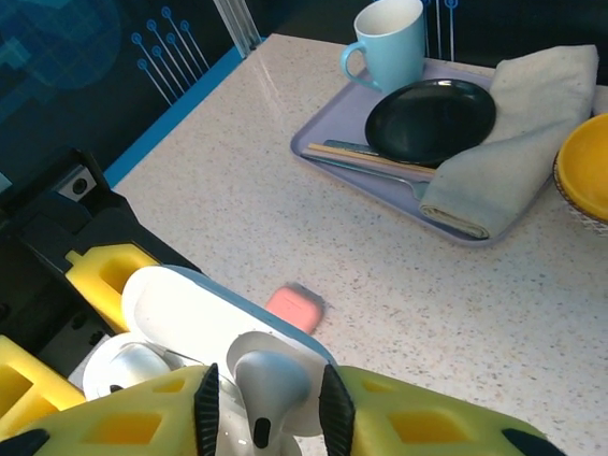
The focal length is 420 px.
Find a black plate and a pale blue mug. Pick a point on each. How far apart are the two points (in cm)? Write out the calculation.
Black plate: at (431, 117), depth ~ 51.7 cm
Pale blue mug: at (393, 37), depth ~ 49.9 cm
Offset across the image ~ 10.5 cm
Depth offset = 51.7 - 49.9 = 1.8 cm
Distance = sqrt(offset across the image**2 + depth offset**2) = sqrt(10.5**2 + 1.8**2) = 10.7 cm
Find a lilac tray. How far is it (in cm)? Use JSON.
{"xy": [348, 175], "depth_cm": 53.1}
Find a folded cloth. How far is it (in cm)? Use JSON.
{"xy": [511, 128], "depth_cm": 45.6}
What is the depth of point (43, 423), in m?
0.07
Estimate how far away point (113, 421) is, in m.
0.07
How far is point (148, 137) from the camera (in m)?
0.79
